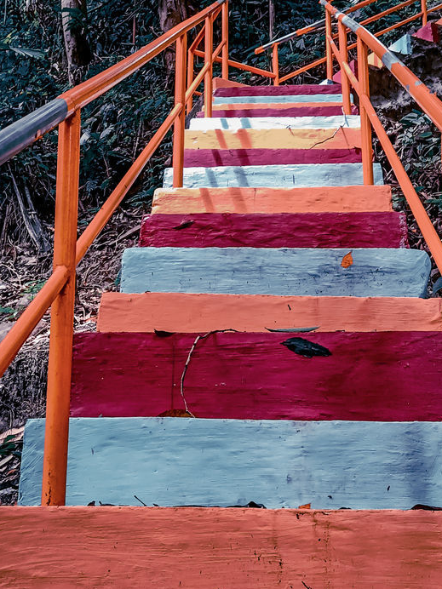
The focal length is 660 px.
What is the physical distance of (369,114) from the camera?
3.10 metres

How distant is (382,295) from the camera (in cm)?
236

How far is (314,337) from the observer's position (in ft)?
5.86

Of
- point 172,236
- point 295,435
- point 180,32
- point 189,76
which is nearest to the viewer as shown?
point 295,435

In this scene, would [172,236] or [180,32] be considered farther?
[180,32]

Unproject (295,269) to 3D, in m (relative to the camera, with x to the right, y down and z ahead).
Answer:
(0.28, -0.09, 2.45)

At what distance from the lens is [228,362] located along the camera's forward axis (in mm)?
1761

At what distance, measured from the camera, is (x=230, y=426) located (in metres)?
1.57

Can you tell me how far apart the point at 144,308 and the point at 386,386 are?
85 centimetres

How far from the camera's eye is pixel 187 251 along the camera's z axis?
101 inches

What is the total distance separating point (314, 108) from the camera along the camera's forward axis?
4592mm

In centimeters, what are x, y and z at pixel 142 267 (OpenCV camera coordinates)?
(-30, -10, 256)

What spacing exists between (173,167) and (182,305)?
1498 millimetres

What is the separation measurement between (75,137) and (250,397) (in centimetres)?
81

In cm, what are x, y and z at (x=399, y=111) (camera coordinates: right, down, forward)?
(170, -173, 618)

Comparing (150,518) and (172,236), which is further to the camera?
(172,236)

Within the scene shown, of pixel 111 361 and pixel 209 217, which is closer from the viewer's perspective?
pixel 111 361

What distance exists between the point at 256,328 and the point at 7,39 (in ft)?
24.3

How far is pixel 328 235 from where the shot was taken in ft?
8.85

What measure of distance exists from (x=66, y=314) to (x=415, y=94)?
3.66 ft

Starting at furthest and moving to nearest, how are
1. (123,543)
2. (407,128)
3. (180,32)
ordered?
(407,128)
(180,32)
(123,543)

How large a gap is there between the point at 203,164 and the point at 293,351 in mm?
2320

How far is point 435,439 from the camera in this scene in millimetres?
1489
